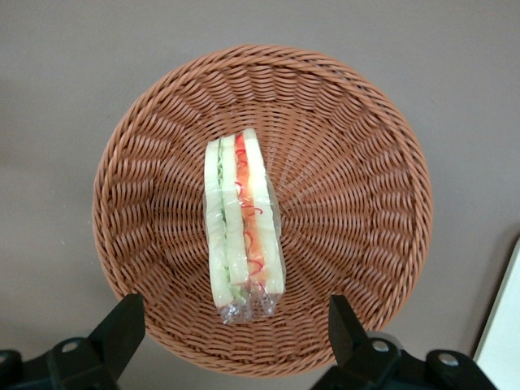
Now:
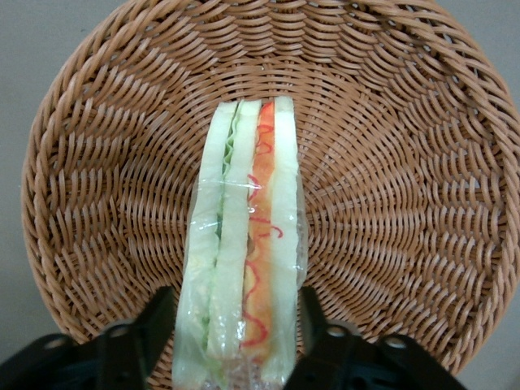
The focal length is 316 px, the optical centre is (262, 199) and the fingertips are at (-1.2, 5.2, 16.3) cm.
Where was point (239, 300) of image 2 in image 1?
[244, 252]
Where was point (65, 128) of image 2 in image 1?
[114, 181]
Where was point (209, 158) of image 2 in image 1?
[208, 178]
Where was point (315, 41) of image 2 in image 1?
[260, 89]
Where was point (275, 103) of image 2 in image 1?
[243, 134]
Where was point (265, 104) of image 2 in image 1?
[237, 136]
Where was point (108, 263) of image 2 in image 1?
[155, 270]
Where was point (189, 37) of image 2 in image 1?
[180, 106]
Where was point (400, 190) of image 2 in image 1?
[345, 172]
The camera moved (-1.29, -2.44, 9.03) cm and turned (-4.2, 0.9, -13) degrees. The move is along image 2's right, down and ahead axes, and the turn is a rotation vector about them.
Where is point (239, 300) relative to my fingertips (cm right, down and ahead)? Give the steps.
Same point in image 1: (244, 252)
Lens distortion: small
With the camera's turn undone = (244, 252) rotated by (4.2, -0.9, 13) degrees = (230, 223)
Shift in y = 223 - 300 = -77 px
Pixels from centre = 223 - 199 = 24 px
Depth = (focal length × move down - pixels from centre × move ahead) / shift = (316 × (-2.44) - 24 × 9.03) / (-77) = (-771.04 - 216.72) / (-77) = -987.76 / (-77) = 12.8 cm
Right of the camera = (x - centre x) × depth / focal length = (239 - 262) × 12.8 / 316 = -0.9 cm
Down from the camera = (y - centre y) × depth / focal length = (300 - 199) × 12.8 / 316 = 4.1 cm
Offset = (right, down, depth) - fingertips = (-0.9, 4.1, 12.8) - (-1.2, 5.2, 16.3) = (0.3, -1.1, -3.5) cm
Is that point where the fingertips would close? maybe
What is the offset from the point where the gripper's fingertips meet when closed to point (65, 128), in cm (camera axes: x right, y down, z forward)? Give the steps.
Same point in image 1: (114, 181)
Lens distortion: small
With the camera's turn undone = (114, 181) rotated by (4.2, -0.9, 13) degrees = (117, 123)
Shift in x = 117 - 65 = 52 px
Pixels from centre = 117 - 262 = -145 px
Depth = (focal length × move right - pixels from centre × move ahead) / shift = (316 × (-1.29) - (-145) × 9.03) / 52 = (-407.64 - (-1309.35)) / 52 = 901.71 / 52 = 17.3 cm
Right of the camera = (x - centre x) × depth / focal length = (65 - 262) × 17.3 / 316 = -10.8 cm
Down from the camera = (y - centre y) × depth / focal length = (128 - 199) × 17.3 / 316 = -3.9 cm
Offset = (right, down, depth) - fingertips = (-10.8, -3.9, 17.3) - (-1.2, 5.2, 16.3) = (-9.6, -9.1, 1.0) cm
Is that point where the fingertips would close? no
